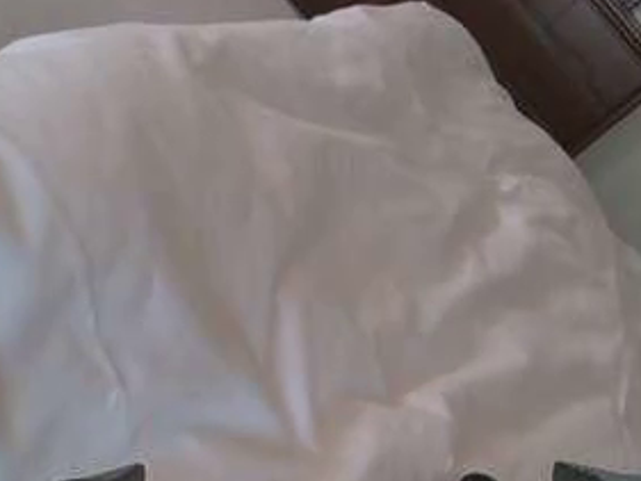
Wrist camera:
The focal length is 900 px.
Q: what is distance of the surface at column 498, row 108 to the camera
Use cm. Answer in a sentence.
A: The surface at column 498, row 108 sits 141.3 centimeters from the camera.
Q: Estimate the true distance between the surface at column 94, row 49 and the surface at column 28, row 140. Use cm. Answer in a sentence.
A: As the crow flies, the surface at column 94, row 49 to the surface at column 28, row 140 is 12.2 centimeters.
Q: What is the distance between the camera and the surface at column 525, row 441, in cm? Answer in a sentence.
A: In camera coordinates, the surface at column 525, row 441 has a depth of 61.1 centimeters.
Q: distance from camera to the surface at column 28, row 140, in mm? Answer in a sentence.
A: From where the picture was taken, the surface at column 28, row 140 is about 326 millimeters away.
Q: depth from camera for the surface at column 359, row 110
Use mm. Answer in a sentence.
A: In camera coordinates, the surface at column 359, row 110 has a depth of 764 millimeters.
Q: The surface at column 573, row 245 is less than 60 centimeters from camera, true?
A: nope
